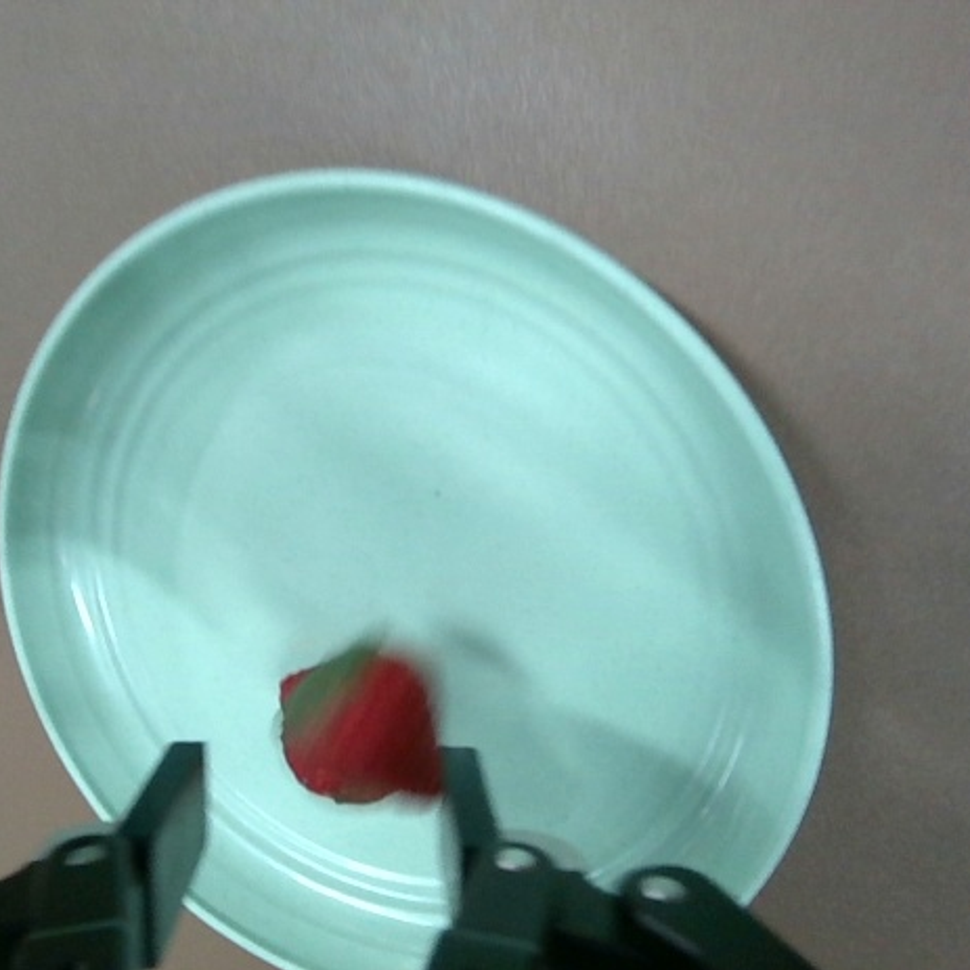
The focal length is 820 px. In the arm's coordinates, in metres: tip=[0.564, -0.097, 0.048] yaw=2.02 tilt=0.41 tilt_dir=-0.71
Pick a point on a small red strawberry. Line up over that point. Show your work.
Small red strawberry: at (357, 713)
Spot straight below the gripper: (352, 775)
Error right in the image ≈ -0.001 m
Error up in the image ≈ 0.012 m
Image right, in the arm's axes = (cos(yaw), sin(yaw)) = (cos(2.02), sin(2.02)) = (-0.434, 0.901)
Image up, in the arm's axes = (-sin(yaw), cos(yaw)) = (-0.901, -0.434)
Move = error right × image right + error up × image up = -0.001 × (-0.434, 0.901) + 0.012 × (-0.901, -0.434) = (-0.010, -0.006) m
Goal = tip + move = (0.564, -0.097) + (-0.010, -0.006) = (0.554, -0.103) m
Distance to move = √((-0.010)² + (-0.006)²) = 0.012 m
Already lined up (within 0.02 m)? 0.012 < 0.02, so yes
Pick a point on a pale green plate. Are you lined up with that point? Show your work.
Pale green plate: at (348, 403)
Spot straight below the gripper: (352, 775)
Error right in the image ≈ -0.012 m
Error up in the image ≈ 0.078 m
Image right, in the arm's axes = (cos(yaw), sin(yaw)) = (cos(2.02), sin(2.02)) = (-0.434, 0.901)
Image up, in the arm's axes = (-sin(yaw), cos(yaw)) = (-0.901, -0.434)
Move = error right × image right + error up × image up = -0.012 × (-0.434, 0.901) + 0.078 × (-0.901, -0.434) = (-0.065, -0.045) m
Goal = tip + move = (0.564, -0.097) + (-0.065, -0.045) = (0.499, -0.142) m
Distance to move = √((-0.065)² + (-0.045)²) = 0.079 m
Lined up (within 0.02 m)? 0.079 ≥ 0.02, so no
